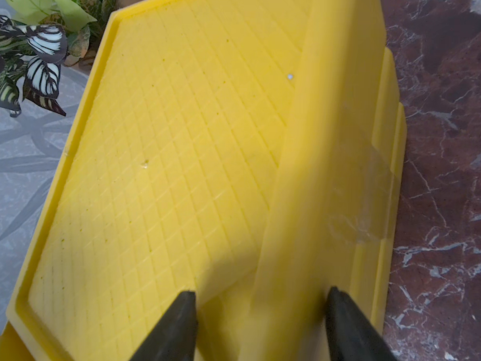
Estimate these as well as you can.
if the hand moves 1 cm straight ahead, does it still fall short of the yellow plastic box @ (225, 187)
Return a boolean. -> true
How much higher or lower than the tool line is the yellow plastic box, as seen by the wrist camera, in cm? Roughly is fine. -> up: 3
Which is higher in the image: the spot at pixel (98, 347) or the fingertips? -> the fingertips
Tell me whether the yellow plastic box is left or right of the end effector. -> left
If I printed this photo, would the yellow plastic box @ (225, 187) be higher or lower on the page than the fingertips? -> higher
